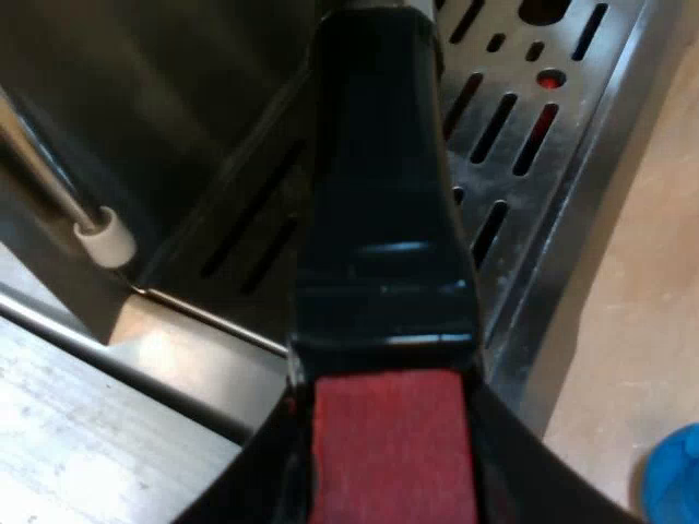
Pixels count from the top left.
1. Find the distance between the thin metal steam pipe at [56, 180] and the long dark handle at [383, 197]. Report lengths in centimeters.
Around 10.8 cm.
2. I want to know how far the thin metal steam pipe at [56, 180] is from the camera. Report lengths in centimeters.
Around 17.0 cm.
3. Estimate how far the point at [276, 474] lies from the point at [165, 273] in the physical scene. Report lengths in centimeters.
Around 14.6 cm.
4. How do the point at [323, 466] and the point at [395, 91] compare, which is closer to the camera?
The point at [323, 466].
